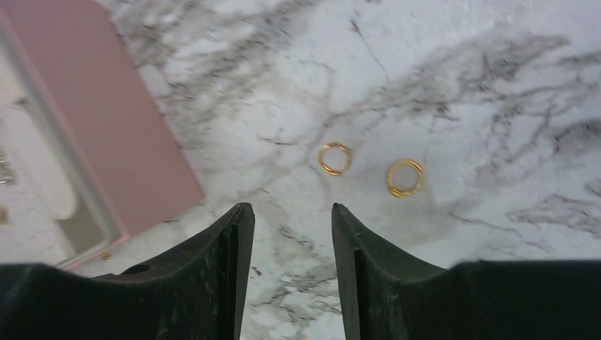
[request] Is the distance from the camera to the spot at pixel (584, 141) smaller than the distance from the camera to the spot at pixel (74, 227)?
[reply] Yes.
[request] Tell me how far it is between the spot at pixel (584, 141) and the spot at pixel (74, 227).
[reply] About 301 mm.
[request] Guess how far the spot at pixel (215, 115) is from the lens.
[reply] About 229 mm.
[request] how far away is the spot at pixel (330, 176) from the camera in this shot
[reply] About 213 mm.
[request] Please tell me the depth of the spot at pixel (573, 156) as seen from the camera.
[reply] About 168 mm.
